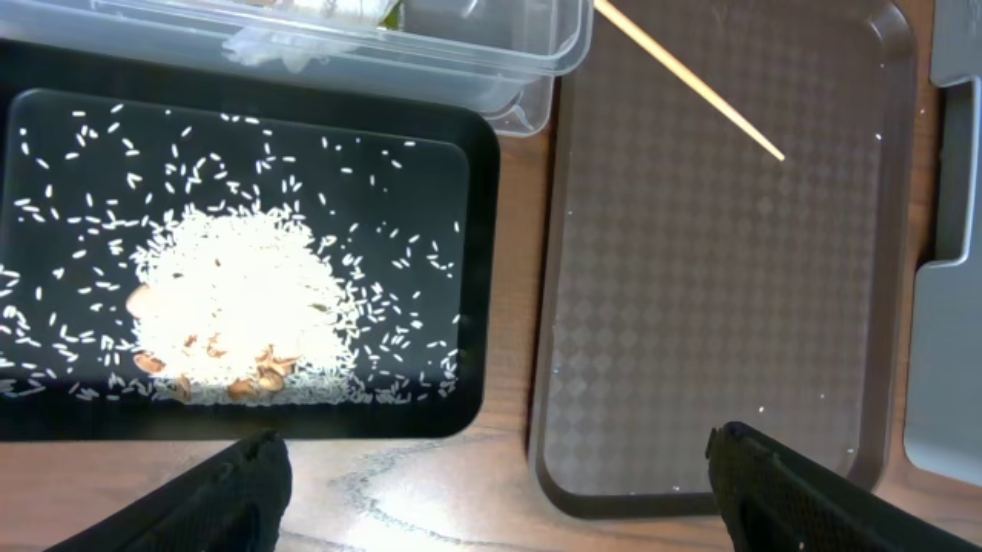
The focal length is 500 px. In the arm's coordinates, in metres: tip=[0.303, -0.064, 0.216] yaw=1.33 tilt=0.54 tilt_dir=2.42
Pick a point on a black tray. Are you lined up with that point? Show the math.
Black tray: pixel (63, 77)
Where the gripper would land: (397, 336)
Offset right in the image ≈ -0.174 m
Offset up in the image ≈ 0.139 m
Image right, in the arm's axes = (cos(yaw), sin(yaw)) = (cos(1.33), sin(1.33)) = (0.238, 0.971)
Image up, in the arm's axes = (-sin(yaw), cos(yaw)) = (-0.971, 0.238)
Move = offset right × image right + offset up × image up = -0.174 × (0.238, 0.971) + 0.139 × (-0.971, 0.238) = (-0.176, -0.136) m
Goal = tip + move = (0.303, -0.064) + (-0.176, -0.136) = (0.127, -0.200) m
Distance to move = √((-0.176)² + (-0.136)²) = 0.222 m
Lined up (within 0.02 m)? 0.222 ≥ 0.02, so no
